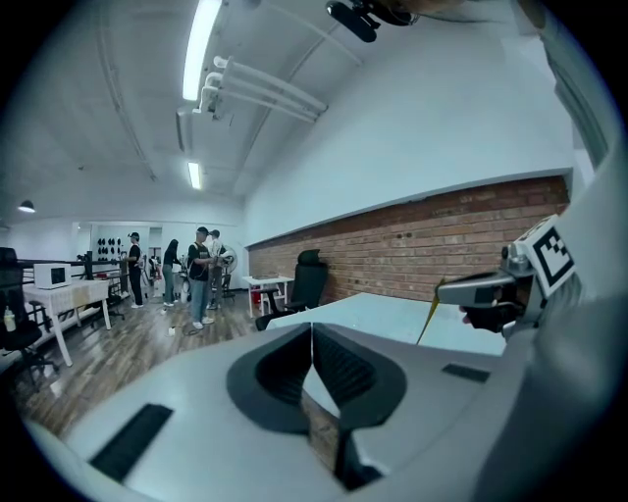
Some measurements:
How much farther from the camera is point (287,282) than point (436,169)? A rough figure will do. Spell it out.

Five feet.

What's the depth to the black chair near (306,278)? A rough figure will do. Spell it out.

Five feet.

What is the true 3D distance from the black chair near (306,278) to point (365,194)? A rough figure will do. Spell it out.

Three feet.

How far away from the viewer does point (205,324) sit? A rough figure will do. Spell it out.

Six feet.

